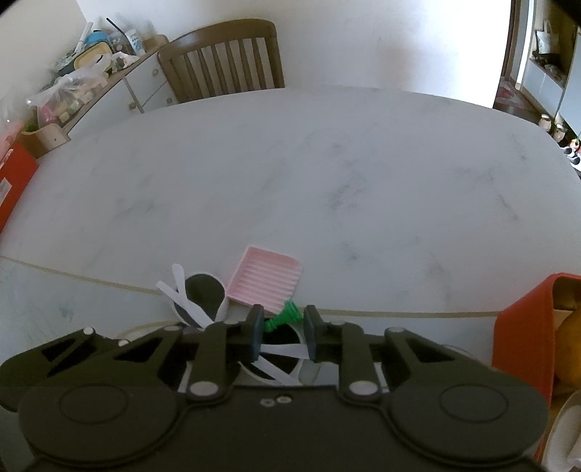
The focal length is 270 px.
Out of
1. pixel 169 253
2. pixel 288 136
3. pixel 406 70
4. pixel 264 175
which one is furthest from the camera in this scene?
pixel 406 70

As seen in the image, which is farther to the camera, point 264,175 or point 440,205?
point 264,175

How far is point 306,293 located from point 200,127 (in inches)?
10.25

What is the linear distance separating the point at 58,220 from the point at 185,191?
0.781 ft

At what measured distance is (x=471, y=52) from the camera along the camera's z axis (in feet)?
1.942

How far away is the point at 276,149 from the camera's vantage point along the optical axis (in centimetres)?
26.1

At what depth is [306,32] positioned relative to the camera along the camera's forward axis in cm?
70.1

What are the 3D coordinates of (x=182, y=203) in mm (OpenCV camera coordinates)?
(-100, -44, 247)

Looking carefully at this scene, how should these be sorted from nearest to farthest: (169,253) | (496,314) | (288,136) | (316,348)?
1. (316,348)
2. (496,314)
3. (169,253)
4. (288,136)

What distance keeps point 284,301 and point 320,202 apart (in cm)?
8.8

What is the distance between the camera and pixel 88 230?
262 millimetres

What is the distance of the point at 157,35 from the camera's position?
70.2cm

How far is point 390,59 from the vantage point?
730 mm

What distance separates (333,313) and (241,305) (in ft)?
0.206

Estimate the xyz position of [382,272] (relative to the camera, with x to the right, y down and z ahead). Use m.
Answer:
(0.067, 0.016, 0.177)

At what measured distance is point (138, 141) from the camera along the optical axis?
0.338m

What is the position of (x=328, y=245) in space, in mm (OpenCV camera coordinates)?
(31, -2, 194)

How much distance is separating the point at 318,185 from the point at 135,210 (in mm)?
193

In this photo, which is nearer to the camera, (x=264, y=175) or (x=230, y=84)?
(x=264, y=175)

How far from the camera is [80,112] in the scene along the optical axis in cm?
49.3

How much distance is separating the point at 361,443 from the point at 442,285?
15.8 centimetres

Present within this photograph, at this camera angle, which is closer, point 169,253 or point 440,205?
point 440,205

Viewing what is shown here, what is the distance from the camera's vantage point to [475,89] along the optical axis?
71.7cm
